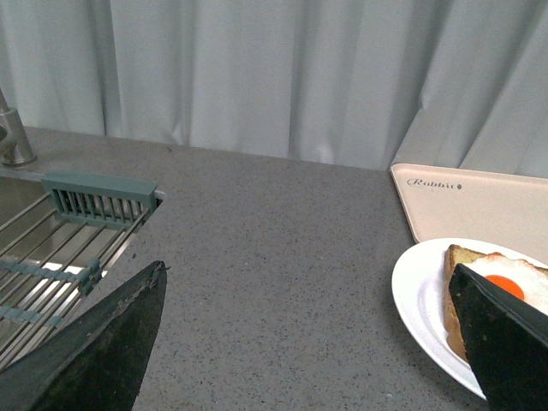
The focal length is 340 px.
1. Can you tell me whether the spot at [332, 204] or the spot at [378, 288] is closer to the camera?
The spot at [378, 288]
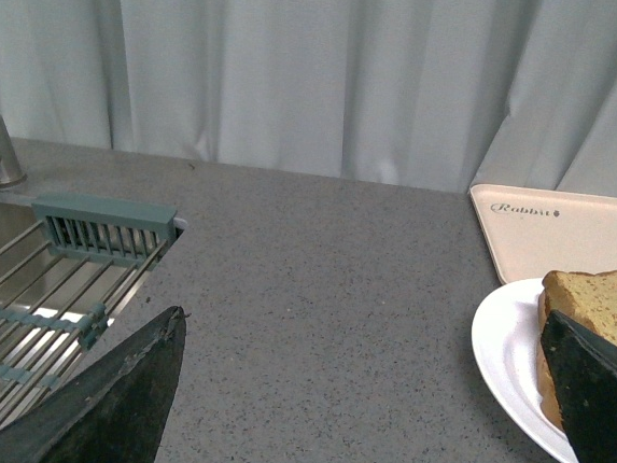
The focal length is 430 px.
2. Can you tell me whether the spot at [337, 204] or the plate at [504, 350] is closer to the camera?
The plate at [504, 350]
